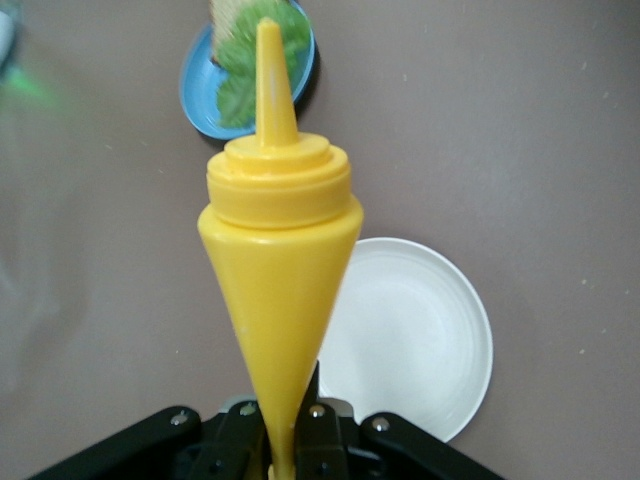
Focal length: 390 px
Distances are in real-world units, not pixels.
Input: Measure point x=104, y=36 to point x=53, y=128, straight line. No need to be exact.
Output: approximately 174 mm
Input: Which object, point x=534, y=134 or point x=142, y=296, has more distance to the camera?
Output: point x=142, y=296
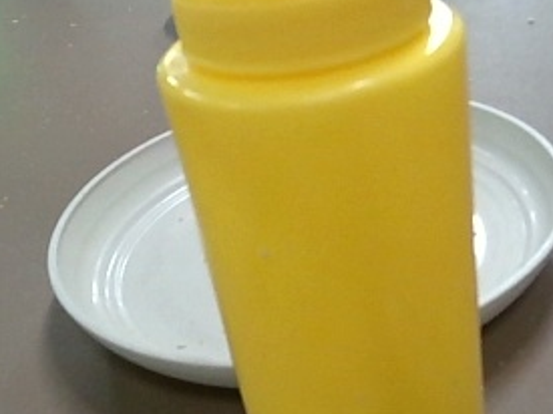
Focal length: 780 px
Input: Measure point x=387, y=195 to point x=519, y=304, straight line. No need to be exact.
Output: approximately 173 mm
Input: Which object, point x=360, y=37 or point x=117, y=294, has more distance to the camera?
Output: point x=117, y=294
